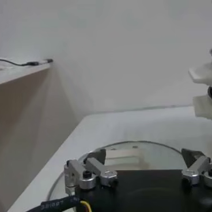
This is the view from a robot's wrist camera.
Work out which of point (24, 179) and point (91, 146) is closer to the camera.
Point (91, 146)
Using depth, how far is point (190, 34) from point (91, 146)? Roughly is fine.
Around 45 centimeters
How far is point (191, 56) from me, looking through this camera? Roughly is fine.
Around 58 centimeters
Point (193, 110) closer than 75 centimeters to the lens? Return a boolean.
True
